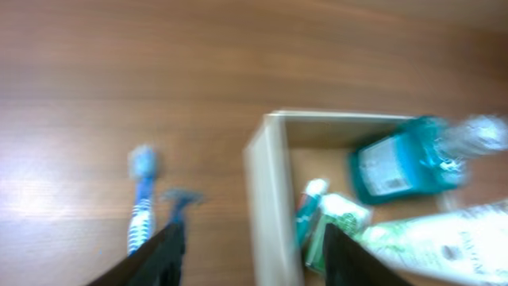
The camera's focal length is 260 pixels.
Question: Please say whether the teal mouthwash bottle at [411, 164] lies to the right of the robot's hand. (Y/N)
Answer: Y.

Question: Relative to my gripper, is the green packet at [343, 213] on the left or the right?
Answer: The green packet at [343, 213]? right.

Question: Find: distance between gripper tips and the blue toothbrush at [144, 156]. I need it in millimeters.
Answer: Something like 240 millimeters.

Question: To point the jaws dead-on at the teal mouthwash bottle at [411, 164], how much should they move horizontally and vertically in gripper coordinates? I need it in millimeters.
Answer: Shift 156 millimeters right and 58 millimeters down.

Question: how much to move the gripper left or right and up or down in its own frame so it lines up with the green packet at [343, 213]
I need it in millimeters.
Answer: You'd move 105 millimeters right and 136 millimeters down.

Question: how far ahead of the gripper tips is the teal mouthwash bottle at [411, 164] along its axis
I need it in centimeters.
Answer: 15.0 centimeters or so.

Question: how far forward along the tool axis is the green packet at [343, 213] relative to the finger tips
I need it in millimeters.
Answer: 167 millimeters forward.

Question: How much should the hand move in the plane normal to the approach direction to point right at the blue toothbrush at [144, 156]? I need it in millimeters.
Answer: It's 128 millimeters left and 71 millimeters down.

